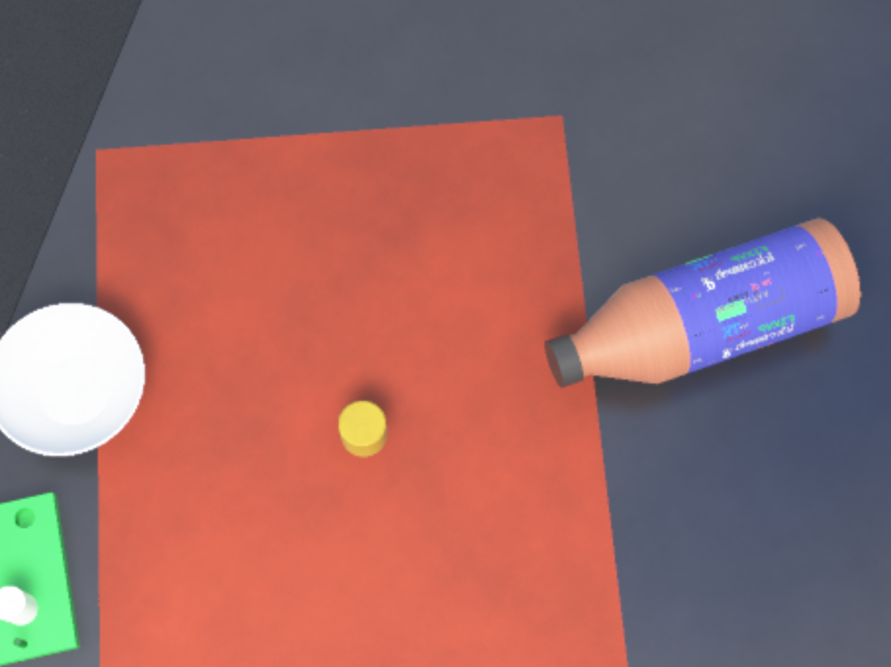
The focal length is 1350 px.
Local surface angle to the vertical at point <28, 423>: 49°
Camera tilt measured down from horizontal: 71°
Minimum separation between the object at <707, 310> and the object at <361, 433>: 10.5 centimeters
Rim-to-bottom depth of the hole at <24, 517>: 0.9 centimeters
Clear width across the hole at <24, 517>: 1.3 centimeters
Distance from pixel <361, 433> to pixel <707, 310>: 21.5 centimeters
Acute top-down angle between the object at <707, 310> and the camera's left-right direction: 20°
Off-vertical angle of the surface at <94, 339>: 51°
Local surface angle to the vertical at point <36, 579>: 90°
